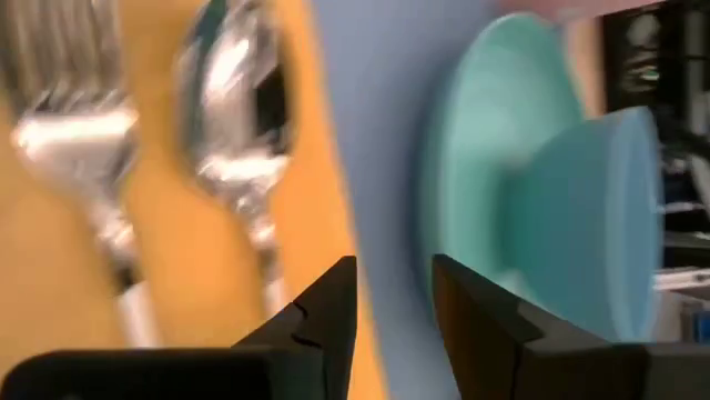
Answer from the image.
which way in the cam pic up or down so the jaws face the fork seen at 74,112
Up
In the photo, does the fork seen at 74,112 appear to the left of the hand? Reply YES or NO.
YES
